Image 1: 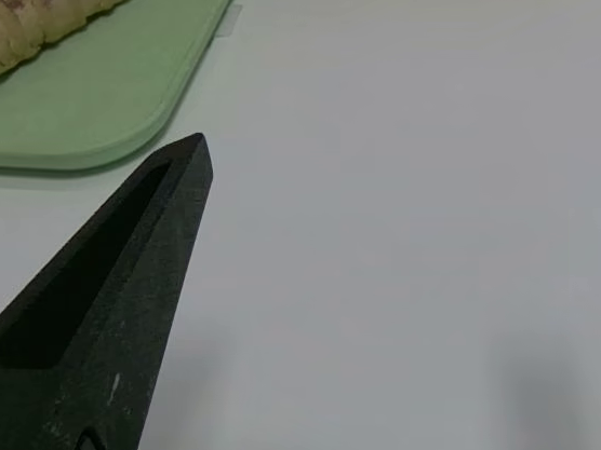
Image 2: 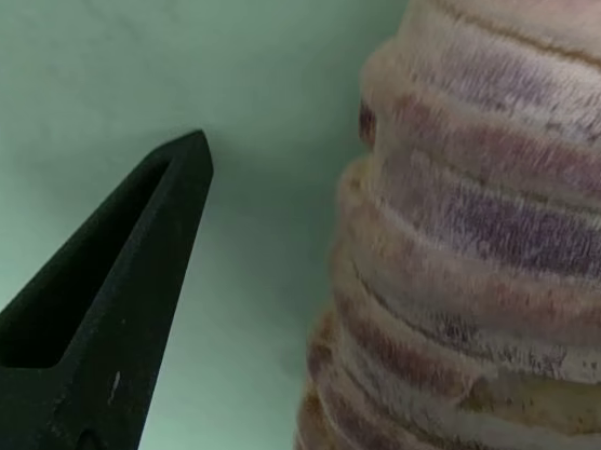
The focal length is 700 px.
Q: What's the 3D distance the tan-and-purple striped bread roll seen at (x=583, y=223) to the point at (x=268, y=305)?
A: ~77 mm.
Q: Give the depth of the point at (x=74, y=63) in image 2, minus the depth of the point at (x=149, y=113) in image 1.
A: -176 mm.
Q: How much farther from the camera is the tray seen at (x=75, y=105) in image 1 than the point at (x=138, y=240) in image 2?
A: 216 mm.
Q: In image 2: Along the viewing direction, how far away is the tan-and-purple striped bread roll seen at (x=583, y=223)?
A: ~81 mm.
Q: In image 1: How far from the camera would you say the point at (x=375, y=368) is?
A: ~209 mm.
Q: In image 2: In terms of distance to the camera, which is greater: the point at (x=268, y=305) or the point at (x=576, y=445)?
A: The point at (x=268, y=305).
